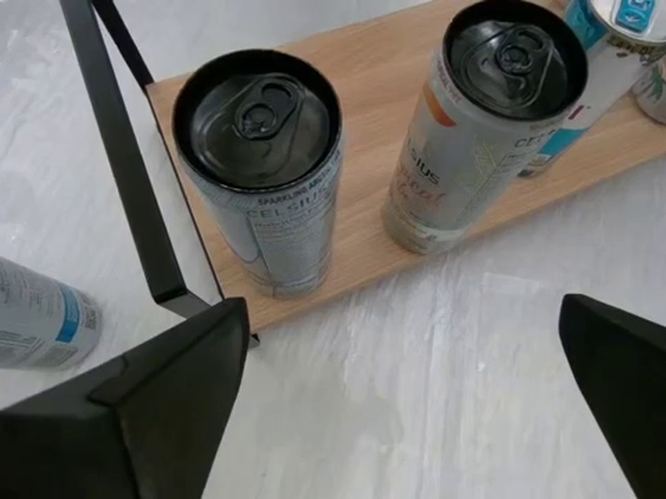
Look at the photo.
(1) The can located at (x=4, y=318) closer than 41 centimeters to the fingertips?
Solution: yes
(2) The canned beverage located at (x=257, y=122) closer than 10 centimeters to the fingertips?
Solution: yes
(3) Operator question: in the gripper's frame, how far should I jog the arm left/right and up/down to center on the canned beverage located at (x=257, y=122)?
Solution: 4.5 centimeters left, then 4.3 centimeters up
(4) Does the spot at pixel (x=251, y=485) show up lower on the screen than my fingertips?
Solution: yes
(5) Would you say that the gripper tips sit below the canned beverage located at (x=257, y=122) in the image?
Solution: yes
